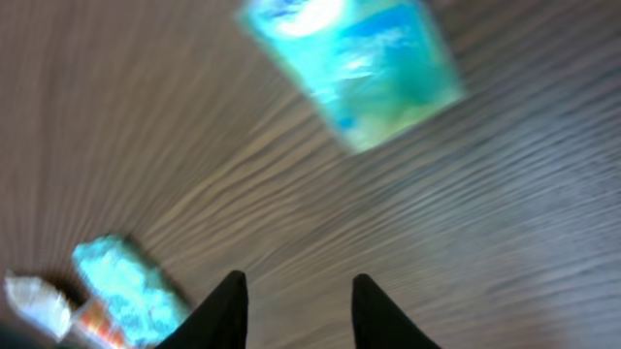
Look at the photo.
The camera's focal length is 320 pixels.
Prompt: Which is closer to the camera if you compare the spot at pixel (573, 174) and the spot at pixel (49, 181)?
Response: The spot at pixel (573, 174)

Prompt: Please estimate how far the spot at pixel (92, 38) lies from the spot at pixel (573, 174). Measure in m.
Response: Around 0.259 metres

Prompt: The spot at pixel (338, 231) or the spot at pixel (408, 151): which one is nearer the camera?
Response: The spot at pixel (408, 151)

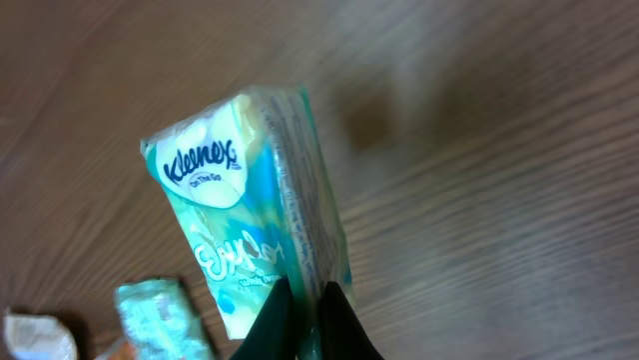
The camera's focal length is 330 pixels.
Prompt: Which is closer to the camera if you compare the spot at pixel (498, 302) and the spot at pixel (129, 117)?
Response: The spot at pixel (498, 302)

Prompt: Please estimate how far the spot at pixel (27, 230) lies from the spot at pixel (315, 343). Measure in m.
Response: Around 0.425 metres

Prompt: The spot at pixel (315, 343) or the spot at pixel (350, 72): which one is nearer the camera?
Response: The spot at pixel (315, 343)

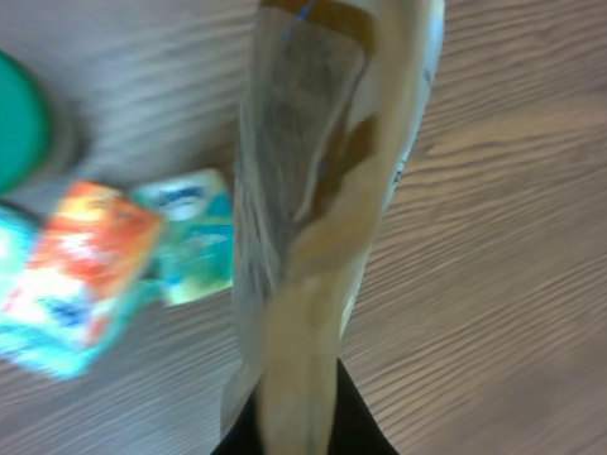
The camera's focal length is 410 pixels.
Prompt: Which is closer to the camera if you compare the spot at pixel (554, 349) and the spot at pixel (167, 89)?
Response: The spot at pixel (167, 89)

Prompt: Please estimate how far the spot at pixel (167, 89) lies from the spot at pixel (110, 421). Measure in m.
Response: Around 0.223 metres

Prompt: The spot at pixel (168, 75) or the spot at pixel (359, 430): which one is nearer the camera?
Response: The spot at pixel (359, 430)

